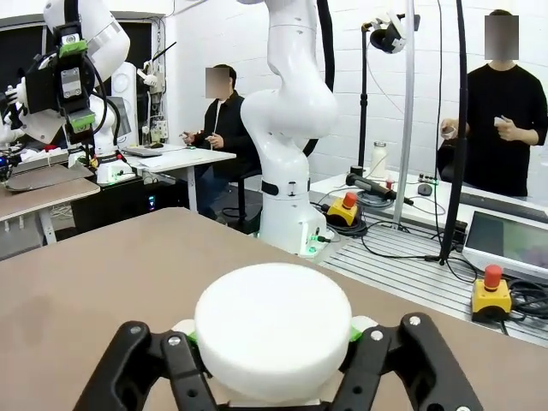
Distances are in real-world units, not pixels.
**Question:** How distant is the spot at (511, 195) from the spot at (357, 37)?
**Answer:** Straight-line distance, the spot at (357, 37) to the spot at (511, 195): 1910 mm.

**Question:** Please estimate how far the spot at (177, 369) lies from the spot at (390, 211).
**Answer:** Measured point to point, the spot at (177, 369) and the spot at (390, 211) are 951 mm apart.

**Question:** In the actual world, the spot at (62, 324) is how far from the spot at (538, 247)?
**Answer:** The distance from the spot at (62, 324) to the spot at (538, 247) is 1046 mm.

**Question:** How far is the spot at (511, 195) from where the picture was taken?
**Answer:** The depth of the spot at (511, 195) is 1258 mm.

